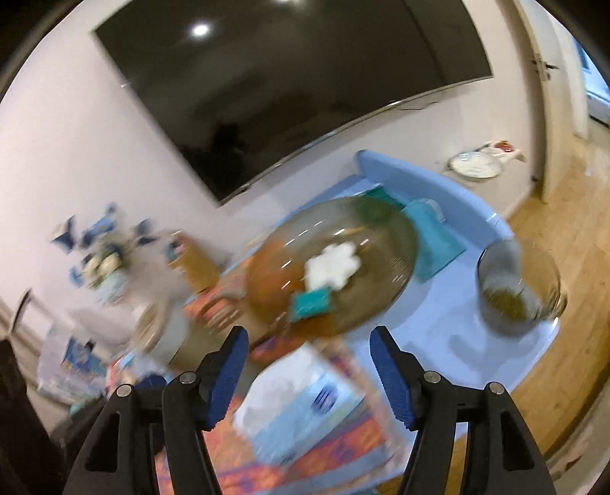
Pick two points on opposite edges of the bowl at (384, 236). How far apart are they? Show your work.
True size ≈ 26.5 cm
Opposite edges: (256, 315), (408, 218)
Size in the image = sqrt((408 - 256)^2 + (315 - 218)^2) = 180 px
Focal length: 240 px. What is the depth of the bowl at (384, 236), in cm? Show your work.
Distance from the camera = focal length * true size / size in the image = 240 * 26.5 / 180 = 35.3 cm
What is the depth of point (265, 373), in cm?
23.3
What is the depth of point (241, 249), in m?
0.60
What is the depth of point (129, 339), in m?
0.64
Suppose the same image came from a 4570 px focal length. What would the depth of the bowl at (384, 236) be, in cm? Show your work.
Distance from the camera = focal length * true size / size in the image = 4570 * 26.5 / 180 = 672.8 cm
